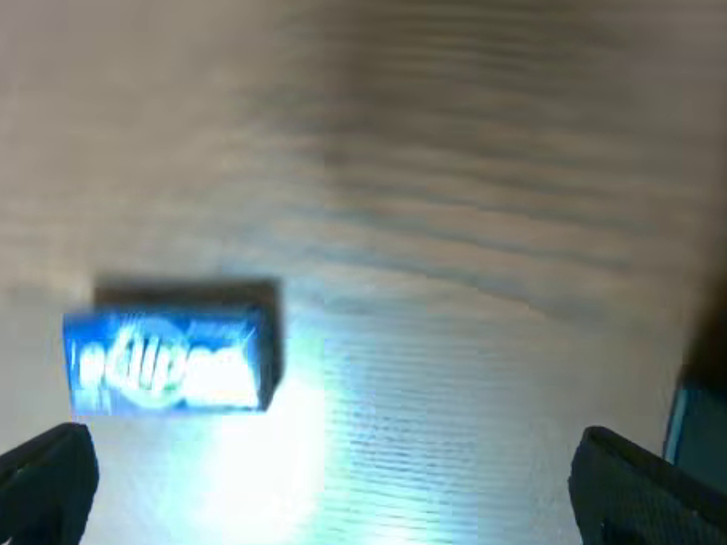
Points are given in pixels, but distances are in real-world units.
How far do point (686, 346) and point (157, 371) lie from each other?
7.78 inches

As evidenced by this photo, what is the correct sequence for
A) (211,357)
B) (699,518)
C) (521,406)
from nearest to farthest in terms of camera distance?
(699,518) → (211,357) → (521,406)

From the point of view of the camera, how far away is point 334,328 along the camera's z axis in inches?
8.09

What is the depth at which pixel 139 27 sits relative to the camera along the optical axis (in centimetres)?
18.9

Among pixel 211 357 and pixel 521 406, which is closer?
pixel 211 357

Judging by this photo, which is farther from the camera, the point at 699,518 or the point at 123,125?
the point at 123,125

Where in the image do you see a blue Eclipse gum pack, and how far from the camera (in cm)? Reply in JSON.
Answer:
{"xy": [173, 362], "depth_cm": 18.5}

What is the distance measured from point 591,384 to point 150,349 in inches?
6.60

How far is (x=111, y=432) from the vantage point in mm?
216

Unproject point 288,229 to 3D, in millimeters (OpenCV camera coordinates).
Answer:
(-29, -17, 200)

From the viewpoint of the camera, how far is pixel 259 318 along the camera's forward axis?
7.37 inches

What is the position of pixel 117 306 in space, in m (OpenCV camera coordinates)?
(-0.101, 0.014, 0.207)

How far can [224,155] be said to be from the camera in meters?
0.196

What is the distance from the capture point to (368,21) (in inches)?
7.35

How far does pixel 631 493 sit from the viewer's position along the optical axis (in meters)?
0.079

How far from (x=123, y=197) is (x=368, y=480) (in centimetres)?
15.2

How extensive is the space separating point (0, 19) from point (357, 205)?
0.512 feet

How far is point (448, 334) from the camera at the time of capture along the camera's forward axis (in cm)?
20.5
